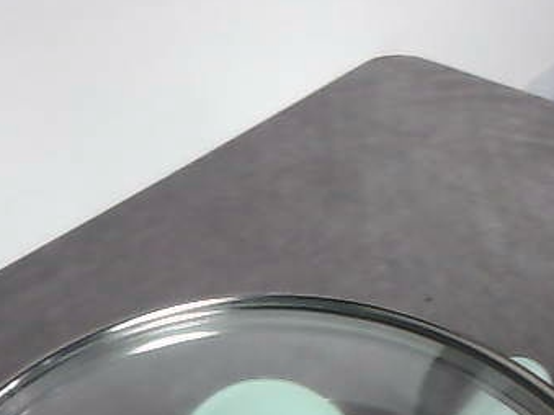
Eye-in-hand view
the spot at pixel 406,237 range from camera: 653mm
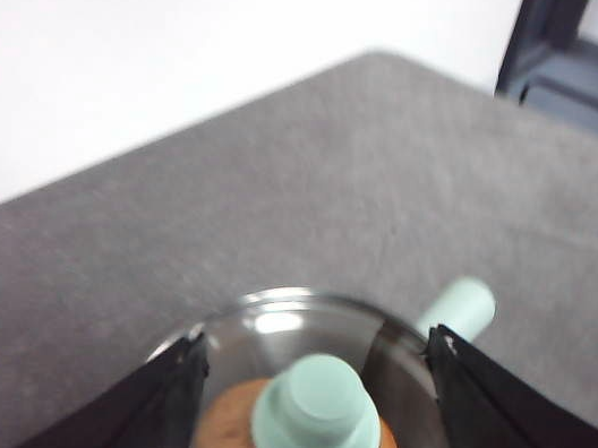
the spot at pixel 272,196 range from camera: 556mm
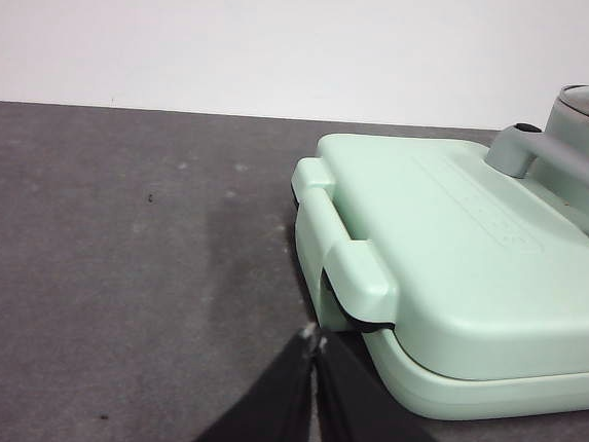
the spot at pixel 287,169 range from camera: 548mm
